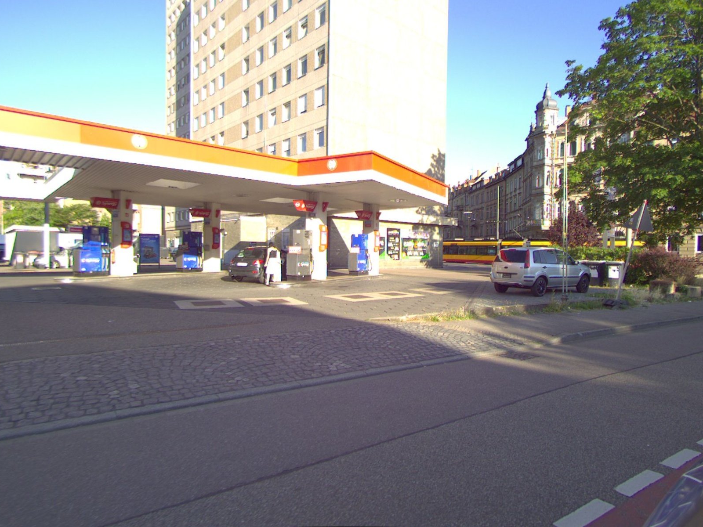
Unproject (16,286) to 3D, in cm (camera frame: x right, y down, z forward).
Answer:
(-1049, 70, 1355)

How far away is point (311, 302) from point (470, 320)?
4.42m

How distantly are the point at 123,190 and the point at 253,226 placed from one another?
17597 millimetres

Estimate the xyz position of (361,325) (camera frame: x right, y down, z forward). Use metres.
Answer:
(0.19, 1.13, 8.27)

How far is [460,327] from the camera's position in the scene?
28.5 ft

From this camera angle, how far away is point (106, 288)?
1374 centimetres

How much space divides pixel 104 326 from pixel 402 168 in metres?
11.6

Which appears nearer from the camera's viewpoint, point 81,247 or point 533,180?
point 81,247

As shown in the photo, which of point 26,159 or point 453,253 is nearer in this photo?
point 26,159

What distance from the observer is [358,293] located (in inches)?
549

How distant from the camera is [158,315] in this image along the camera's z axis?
29.6ft

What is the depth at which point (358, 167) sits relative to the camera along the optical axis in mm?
14616

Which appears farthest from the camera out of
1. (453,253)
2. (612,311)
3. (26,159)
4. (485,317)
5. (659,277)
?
(453,253)

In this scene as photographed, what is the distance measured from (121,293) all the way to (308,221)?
762 cm

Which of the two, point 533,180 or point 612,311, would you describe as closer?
point 612,311

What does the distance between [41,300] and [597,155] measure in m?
27.2

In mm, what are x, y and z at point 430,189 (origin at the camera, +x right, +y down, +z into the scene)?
(3458, -3140, 19061)

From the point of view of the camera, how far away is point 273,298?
483 inches

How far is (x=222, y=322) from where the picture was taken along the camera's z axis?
28.0ft

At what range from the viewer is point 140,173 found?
1446cm

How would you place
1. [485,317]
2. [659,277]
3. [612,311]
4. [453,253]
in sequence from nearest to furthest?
[485,317], [612,311], [659,277], [453,253]

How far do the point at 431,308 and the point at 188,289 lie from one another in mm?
7990

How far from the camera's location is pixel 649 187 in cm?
2498
